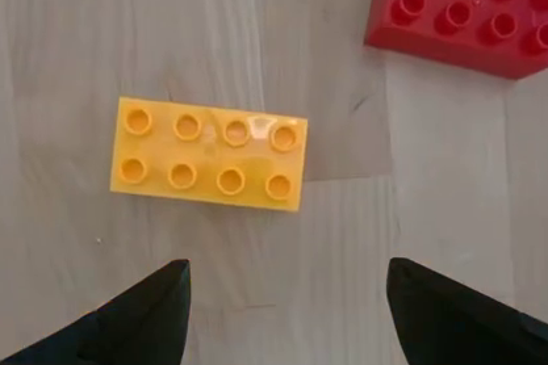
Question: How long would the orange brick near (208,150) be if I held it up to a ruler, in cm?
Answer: About 6.2 cm.

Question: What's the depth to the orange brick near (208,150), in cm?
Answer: It's 13.7 cm away.

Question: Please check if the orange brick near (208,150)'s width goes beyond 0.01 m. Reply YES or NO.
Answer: YES

